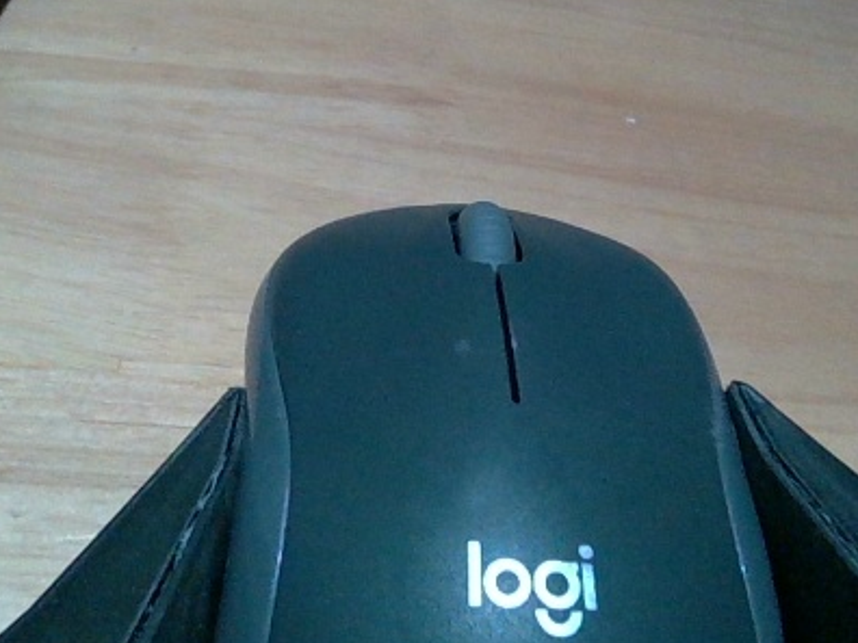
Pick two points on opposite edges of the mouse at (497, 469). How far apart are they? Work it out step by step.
Physical span ≈ 5.1 cm
Edges: (241, 469), (742, 469)
Apparent span = 742 − 241 = 501 px
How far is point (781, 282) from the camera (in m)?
0.20
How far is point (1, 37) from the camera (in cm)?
21.3
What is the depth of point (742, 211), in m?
0.22
